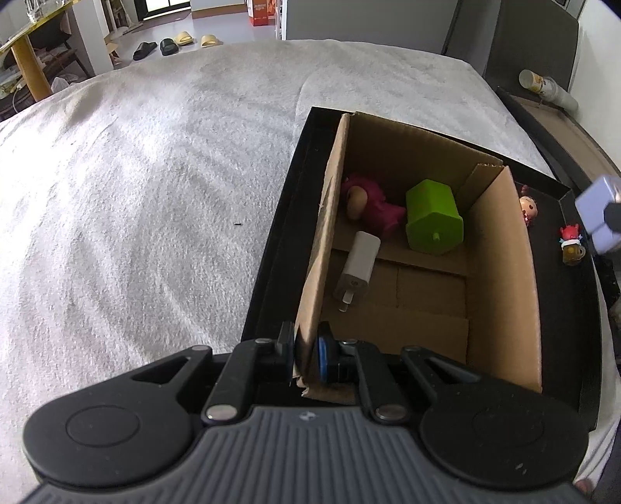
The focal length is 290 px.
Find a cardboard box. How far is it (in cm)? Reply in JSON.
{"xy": [466, 303], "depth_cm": 21.5}
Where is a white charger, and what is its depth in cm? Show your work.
Position in the image: (354, 278)
Opposite edges: (342, 311), (371, 234)
Span in the image = √((371 − 342)² + (311 − 234)²) = 82 px
True span ≈ 5.8 cm
Depth = focal length × true span / span in the image = 290 × 5.8 / 82 = 20.5 cm
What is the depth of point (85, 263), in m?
0.220
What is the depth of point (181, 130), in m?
0.306
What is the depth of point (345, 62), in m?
0.393
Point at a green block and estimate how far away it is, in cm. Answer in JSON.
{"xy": [434, 228], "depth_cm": 20.9}
